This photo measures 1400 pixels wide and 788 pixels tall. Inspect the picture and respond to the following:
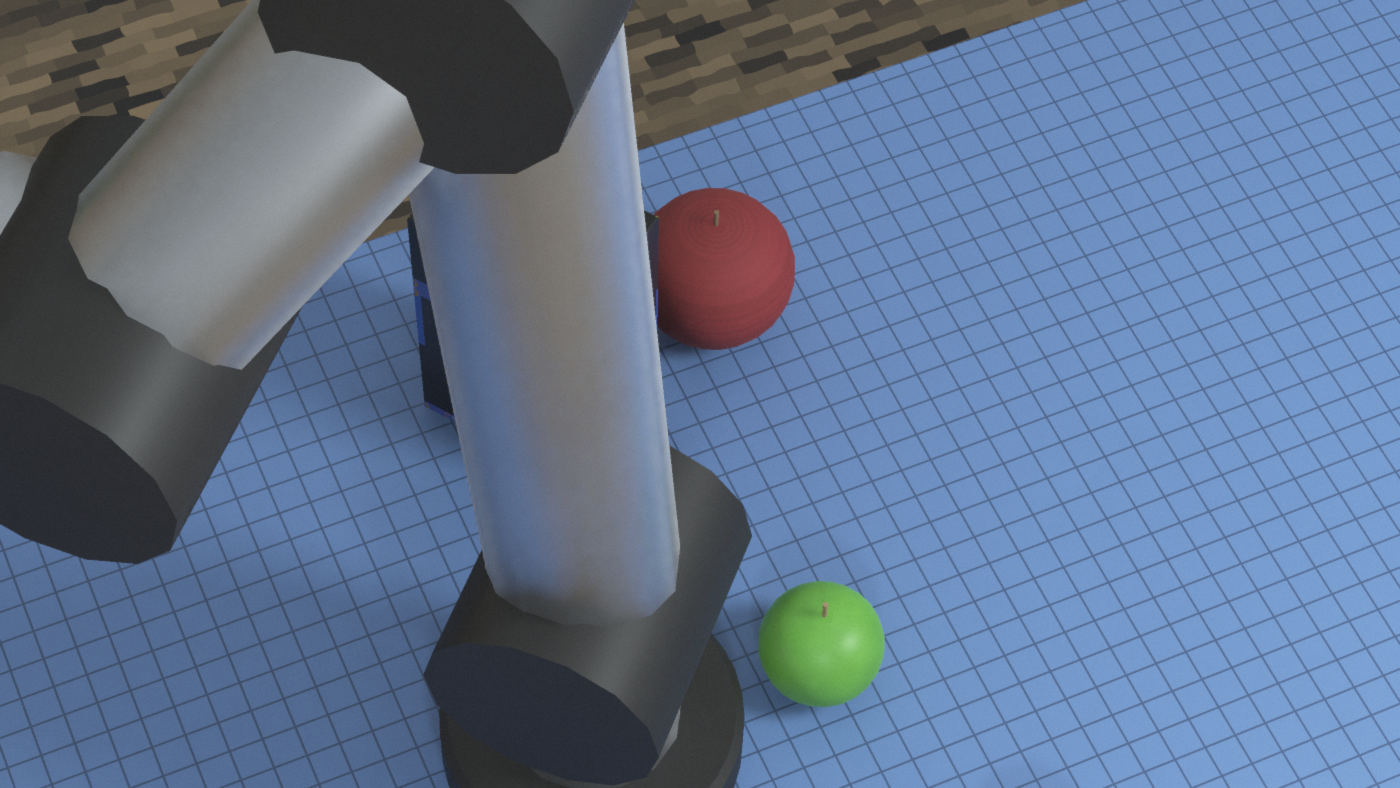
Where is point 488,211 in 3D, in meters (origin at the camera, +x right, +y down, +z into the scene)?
(-0.073, -0.063, 1.079)

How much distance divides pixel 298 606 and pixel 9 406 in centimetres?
48.8

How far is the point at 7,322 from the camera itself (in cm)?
104.7

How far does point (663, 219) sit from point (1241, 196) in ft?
1.064

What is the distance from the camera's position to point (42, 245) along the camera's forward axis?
1.068m

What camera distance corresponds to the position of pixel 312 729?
4.872ft

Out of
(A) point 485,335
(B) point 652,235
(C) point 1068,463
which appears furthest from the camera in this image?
(C) point 1068,463

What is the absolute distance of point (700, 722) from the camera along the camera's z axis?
4.765 feet

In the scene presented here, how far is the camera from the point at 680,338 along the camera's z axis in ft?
5.180

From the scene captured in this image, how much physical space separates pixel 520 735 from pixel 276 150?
416 mm

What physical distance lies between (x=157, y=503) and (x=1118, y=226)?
73.2 cm

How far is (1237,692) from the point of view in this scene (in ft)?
4.943

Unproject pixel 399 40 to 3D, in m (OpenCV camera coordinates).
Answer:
(-0.095, -0.111, 0.987)

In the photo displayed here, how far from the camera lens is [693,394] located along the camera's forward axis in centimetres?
159.4

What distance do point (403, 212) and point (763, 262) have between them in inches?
50.63

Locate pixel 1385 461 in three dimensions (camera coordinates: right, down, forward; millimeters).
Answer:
(346, 34, 1581)

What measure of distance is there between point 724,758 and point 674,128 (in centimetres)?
148.2

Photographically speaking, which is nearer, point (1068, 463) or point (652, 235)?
point (652, 235)

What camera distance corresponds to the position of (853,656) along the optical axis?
1.459m

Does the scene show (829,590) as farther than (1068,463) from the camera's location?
No

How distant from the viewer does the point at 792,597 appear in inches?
57.98

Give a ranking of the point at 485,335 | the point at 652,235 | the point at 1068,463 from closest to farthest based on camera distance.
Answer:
the point at 485,335 → the point at 652,235 → the point at 1068,463
